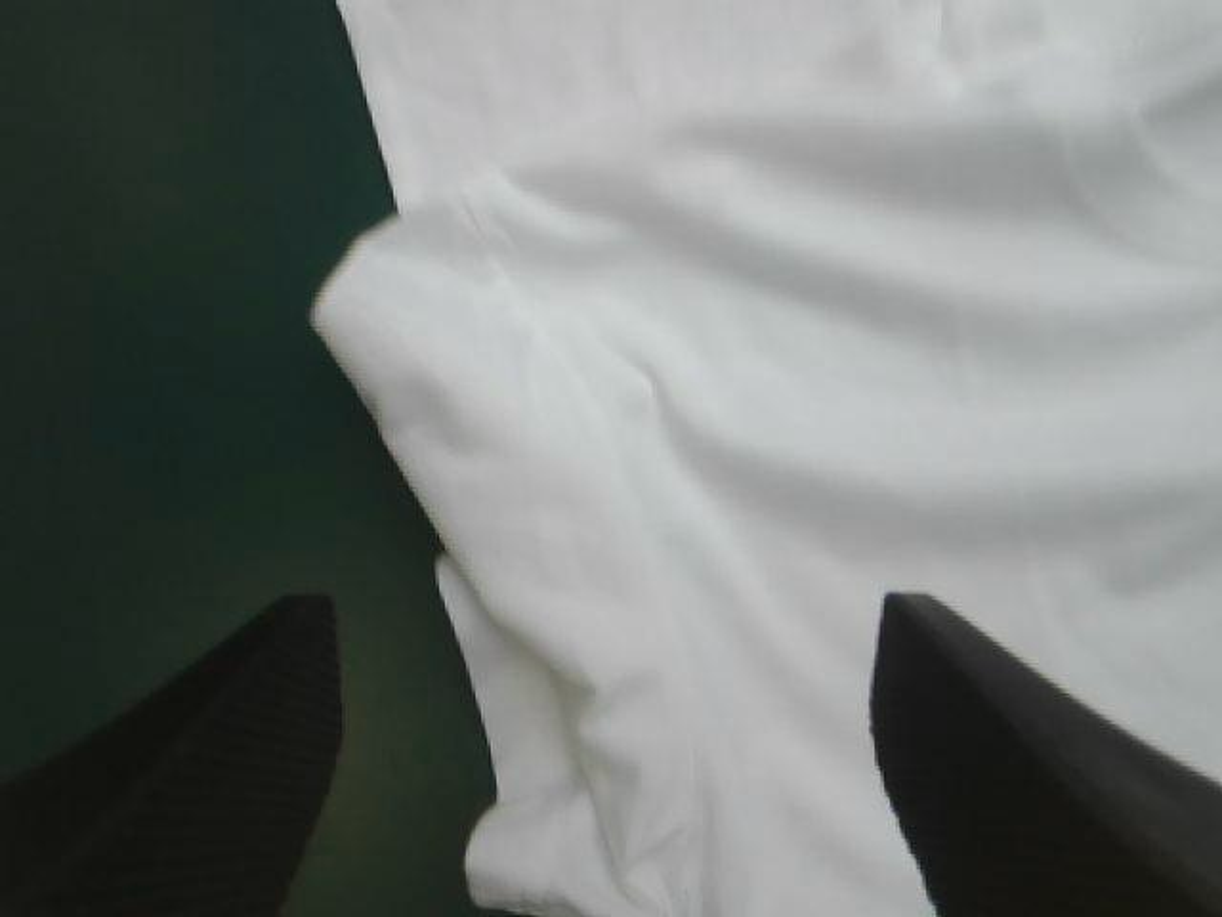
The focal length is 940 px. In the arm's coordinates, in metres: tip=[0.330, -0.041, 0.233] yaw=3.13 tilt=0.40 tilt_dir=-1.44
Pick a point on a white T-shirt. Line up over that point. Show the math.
White T-shirt: pixel (749, 362)
Spot straight below the gripper: (641, 535)
Gap right in the image ≈ 0.033 m
Gap up in the image ≈ 0.051 m
Image right, in the arm's axes = (cos(yaw), sin(yaw)) = (cos(3.13), sin(3.13)) = (-1.000, 0.012)
Image up, in the arm's axes = (-sin(yaw), cos(yaw)) = (-0.012, -1.000)
Move = gap right × image right + gap up × image up = 0.033 × (-1.000, 0.012) + 0.051 × (-0.012, -1.000) = (-0.034, -0.051) m
New position = tip + move = (0.330, -0.041) + (-0.034, -0.051) = (0.296, -0.092) m
Distance to move = √((-0.034)² + (-0.051)²) = 0.061 m
Lined up before the move (within 0.02 m)? 0.061 ≥ 0.02, so no
